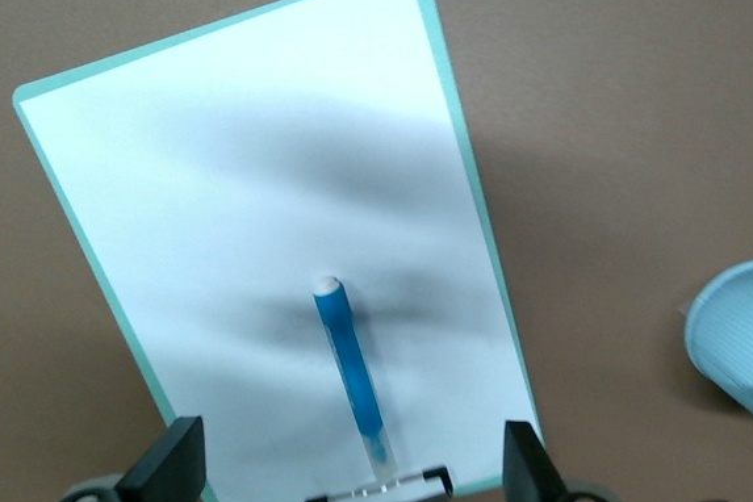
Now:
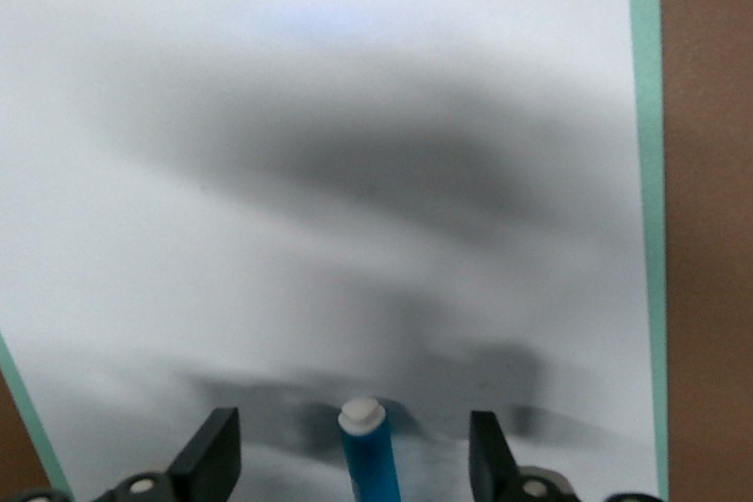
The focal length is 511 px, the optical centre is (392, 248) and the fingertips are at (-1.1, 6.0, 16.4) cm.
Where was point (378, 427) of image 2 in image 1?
[336, 291]
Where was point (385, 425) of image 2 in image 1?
[341, 290]
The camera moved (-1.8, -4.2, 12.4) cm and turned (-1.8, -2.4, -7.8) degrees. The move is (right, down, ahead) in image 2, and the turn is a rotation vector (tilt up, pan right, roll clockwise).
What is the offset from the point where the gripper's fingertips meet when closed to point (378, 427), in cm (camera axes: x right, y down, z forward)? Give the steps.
In image 1: (336, 291)
Lens distortion: small
Corrected for the turn = (336, 291) rotated by (1.8, 2.4, 7.8) degrees = (353, 268)
Disparity in y = 268 - 427 = -159 px
Pixels from centre = 268 - 248 = 20 px
Depth = (focal length × move down - pixels from centre × move ahead) / disparity = (511 × (-4.2) - 20 × 12.4) / (-159) = (-2146.2 - 248) / (-159) = -2394.2 / (-159) = 15.1 cm
Right of the camera = (x - centre x) × depth / focal length = (378 - 392) × 15.1 / 511 = -0.4 cm
Down from the camera = (y - centre y) × depth / focal length = (427 - 248) × 15.1 / 511 = 5.3 cm
From the fingertips = (right, down, depth) - fingertips = (-0.4, 5.3, 15.1) - (-1.1, 6.0, 16.4) = (0.7, -0.7, -1.3) cm
Between the fingers? yes
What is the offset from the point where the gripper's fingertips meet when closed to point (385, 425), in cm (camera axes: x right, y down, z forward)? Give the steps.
In image 1: (341, 290)
Lens distortion: small
Corrected for the turn = (341, 290) rotated by (1.8, 2.4, 7.8) degrees = (358, 268)
Disparity in y = 268 - 425 = -157 px
Pixels from centre = 268 - 248 = 20 px
Depth = (focal length × move down - pixels from centre × move ahead) / disparity = (511 × (-4.2) - 20 × 12.4) / (-157) = (-2146.2 - 248) / (-157) = -2394.2 / (-157) = 15.2 cm
Right of the camera = (x - centre x) × depth / focal length = (385 - 392) × 15.2 / 511 = -0.2 cm
Down from the camera = (y - centre y) × depth / focal length = (425 - 248) × 15.2 / 511 = 5.3 cm
From the fingertips = (right, down, depth) - fingertips = (-0.2, 5.3, 15.2) - (-1.1, 6.0, 16.4) = (0.9, -0.7, -1.2) cm
Between the fingers? yes
